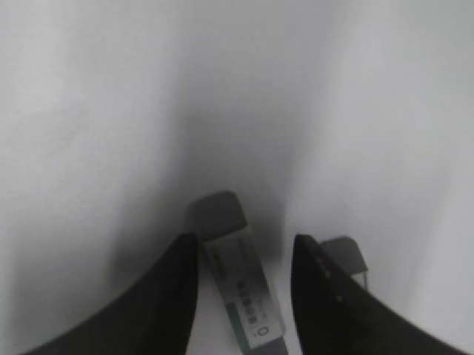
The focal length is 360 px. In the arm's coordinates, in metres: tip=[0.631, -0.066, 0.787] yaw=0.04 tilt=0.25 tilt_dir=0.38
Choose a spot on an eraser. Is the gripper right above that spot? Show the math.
Eraser: pixel (241, 284)
Going straight down, the gripper lands at: (243, 260)
Error right in the image ≈ -0.001 m
Error up in the image ≈ -0.007 m
Image right, in the arm's axes = (cos(yaw), sin(yaw)) = (cos(0.04), sin(0.04)) = (0.999, 0.040)
Image up, in the arm's axes = (-sin(yaw), cos(yaw)) = (-0.040, 0.999)
Move = error right × image right + error up × image up = -0.001 × (0.999, 0.040) + (-0.007) × (-0.040, 0.999) = (-0.001, -0.007) m
New position = tip + move = (0.631, -0.066) + (-0.001, -0.007) = (0.630, -0.073) m
Length of the move = √((-0.001)² + (-0.007)²) = 0.007 m
Lined up (within 0.02 m)? 0.007 < 0.02, so yes
